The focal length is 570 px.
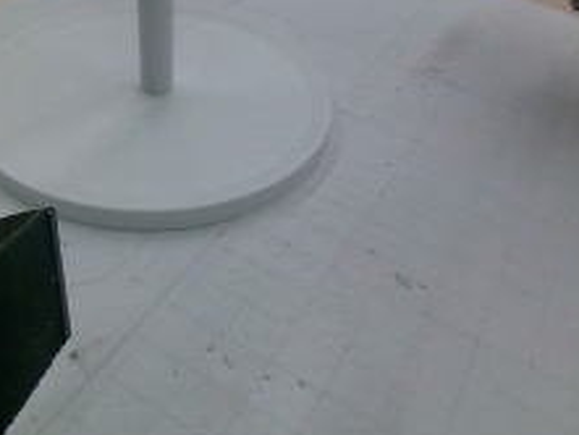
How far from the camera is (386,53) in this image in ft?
1.368

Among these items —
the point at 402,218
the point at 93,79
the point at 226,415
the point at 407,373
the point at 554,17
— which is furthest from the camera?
the point at 554,17

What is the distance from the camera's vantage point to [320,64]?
0.395 metres

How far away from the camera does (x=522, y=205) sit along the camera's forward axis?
12.53 inches

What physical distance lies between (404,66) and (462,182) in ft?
0.398

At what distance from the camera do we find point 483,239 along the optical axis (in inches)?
11.63

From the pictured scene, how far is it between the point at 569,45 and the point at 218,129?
325 millimetres

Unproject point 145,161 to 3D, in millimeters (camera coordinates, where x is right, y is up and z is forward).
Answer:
(-73, 29, 287)

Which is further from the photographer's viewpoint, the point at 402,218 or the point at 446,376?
the point at 402,218

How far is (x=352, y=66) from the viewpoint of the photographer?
397 mm

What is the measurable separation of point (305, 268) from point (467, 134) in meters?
0.159

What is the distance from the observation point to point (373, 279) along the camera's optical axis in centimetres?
26.7

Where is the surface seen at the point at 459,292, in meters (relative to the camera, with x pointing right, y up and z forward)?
(0.079, -0.035, 0.268)

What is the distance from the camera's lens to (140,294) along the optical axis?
24.3 centimetres

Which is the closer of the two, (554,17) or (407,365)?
(407,365)

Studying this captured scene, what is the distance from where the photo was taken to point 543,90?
0.411 m

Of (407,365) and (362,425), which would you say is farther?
(407,365)

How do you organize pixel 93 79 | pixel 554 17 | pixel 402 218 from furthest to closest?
pixel 554 17
pixel 93 79
pixel 402 218

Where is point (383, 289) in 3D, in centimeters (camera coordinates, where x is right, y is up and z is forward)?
(4.3, -3.3, 26.4)

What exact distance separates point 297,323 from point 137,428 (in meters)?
0.077

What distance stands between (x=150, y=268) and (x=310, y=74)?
0.176 m

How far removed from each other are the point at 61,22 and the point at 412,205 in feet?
0.837

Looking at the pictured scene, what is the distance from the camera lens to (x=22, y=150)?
27.9 cm
